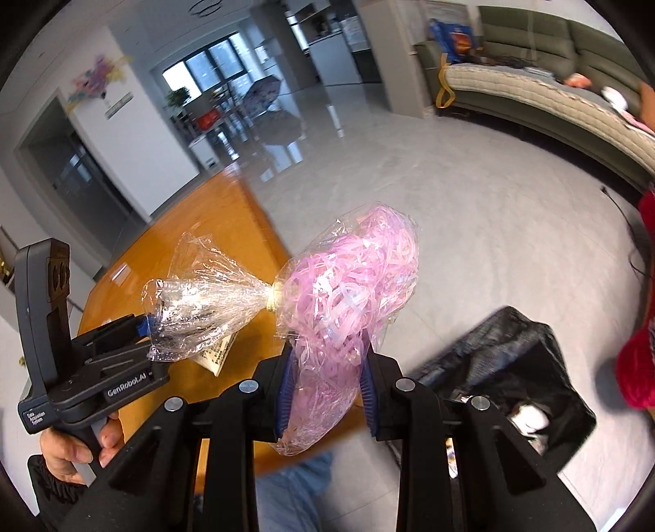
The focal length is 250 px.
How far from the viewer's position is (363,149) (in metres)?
1.392

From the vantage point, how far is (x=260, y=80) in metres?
2.919

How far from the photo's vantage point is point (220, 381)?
0.229m

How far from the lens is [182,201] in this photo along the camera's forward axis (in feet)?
2.109

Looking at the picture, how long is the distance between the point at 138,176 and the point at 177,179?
465 mm

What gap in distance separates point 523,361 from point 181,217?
834mm

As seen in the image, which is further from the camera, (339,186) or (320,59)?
(320,59)

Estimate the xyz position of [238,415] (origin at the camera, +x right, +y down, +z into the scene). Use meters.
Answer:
(-0.026, 0.040, 0.062)

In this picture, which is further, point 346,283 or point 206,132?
point 206,132

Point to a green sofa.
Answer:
[553, 82]

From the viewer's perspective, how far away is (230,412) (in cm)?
6.2

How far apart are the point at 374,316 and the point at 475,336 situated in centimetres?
36.2

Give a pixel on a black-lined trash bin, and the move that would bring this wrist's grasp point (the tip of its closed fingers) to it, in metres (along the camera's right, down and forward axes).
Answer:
(516, 377), offset (0.377, 0.166, 0.240)

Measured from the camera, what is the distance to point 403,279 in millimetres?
125

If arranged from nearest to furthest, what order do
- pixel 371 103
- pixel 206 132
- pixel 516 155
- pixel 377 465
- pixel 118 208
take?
pixel 377 465
pixel 516 155
pixel 371 103
pixel 206 132
pixel 118 208

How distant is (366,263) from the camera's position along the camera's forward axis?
0.118 meters

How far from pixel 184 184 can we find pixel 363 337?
2.940 meters

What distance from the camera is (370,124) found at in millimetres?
1643

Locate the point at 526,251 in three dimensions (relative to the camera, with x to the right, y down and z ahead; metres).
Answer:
(0.652, -0.081, 0.635)
